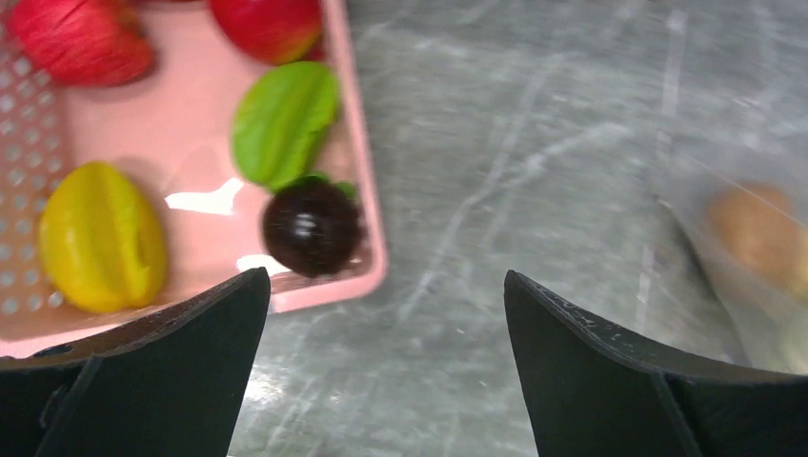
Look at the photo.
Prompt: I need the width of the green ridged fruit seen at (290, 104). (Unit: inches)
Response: about 2.2 inches

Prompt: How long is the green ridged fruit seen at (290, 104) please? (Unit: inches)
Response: about 3.7 inches

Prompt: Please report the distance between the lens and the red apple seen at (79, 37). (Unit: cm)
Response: about 24.6 centimeters

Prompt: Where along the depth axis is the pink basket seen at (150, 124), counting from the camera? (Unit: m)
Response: about 0.300 meters

